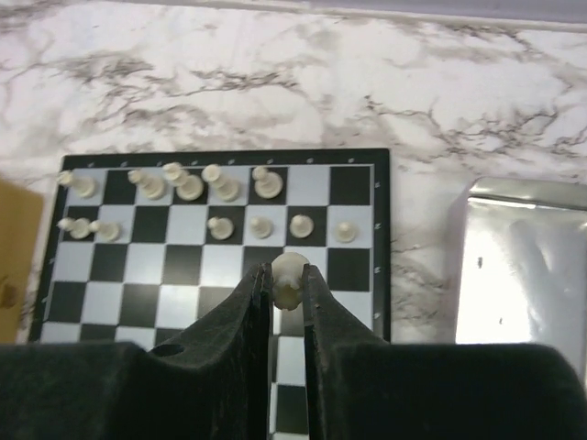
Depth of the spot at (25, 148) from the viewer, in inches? approx. 15.1 inches
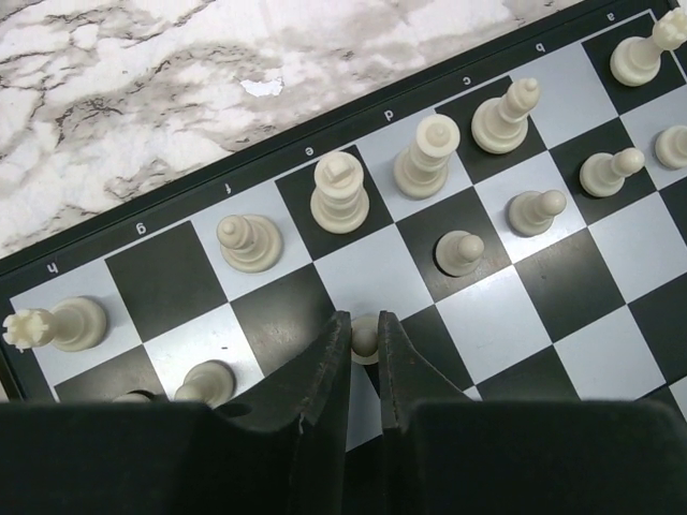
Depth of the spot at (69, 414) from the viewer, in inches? approx. 1.4 inches
